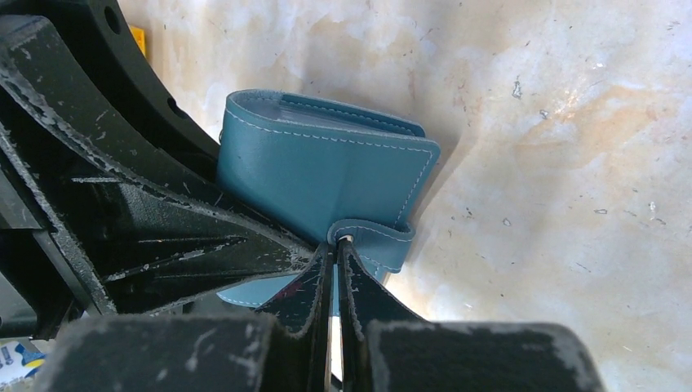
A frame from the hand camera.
What's the depth to the spot at column 117, row 82? Give it in cm. Format: JSON -> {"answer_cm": 11.1}
Could you tell me how far apart the spot at column 525, row 73 and the spot at column 50, row 247 really are? Give it in cm. Format: JSON -> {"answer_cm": 15.6}
camera to the spot at column 215, row 184 distance pls
Give it in cm. Format: JSON -> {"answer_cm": 12.4}
